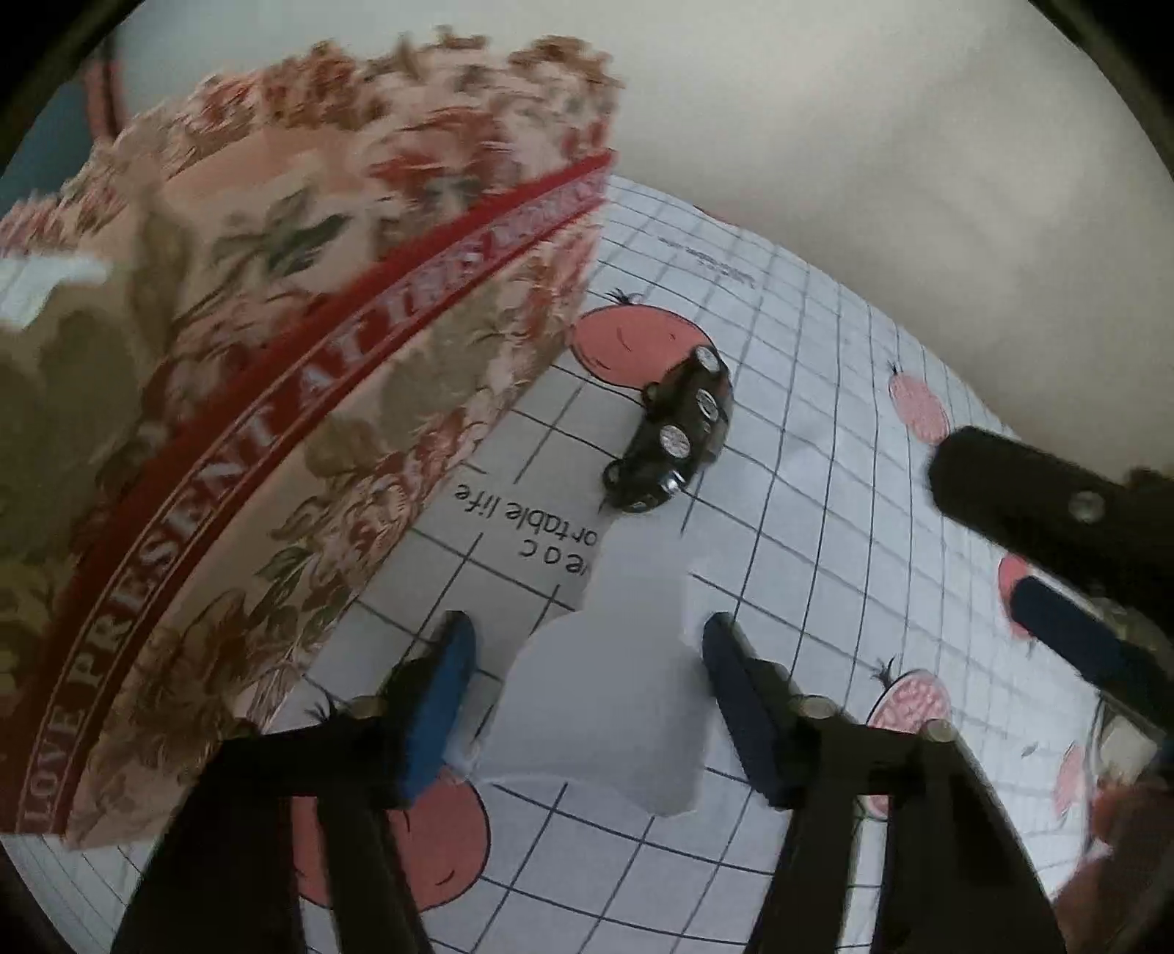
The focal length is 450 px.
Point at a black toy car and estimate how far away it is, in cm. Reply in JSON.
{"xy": [679, 439], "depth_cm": 15.3}
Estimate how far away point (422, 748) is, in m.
0.07
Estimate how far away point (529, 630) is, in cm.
13.6
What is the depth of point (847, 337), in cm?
26.3
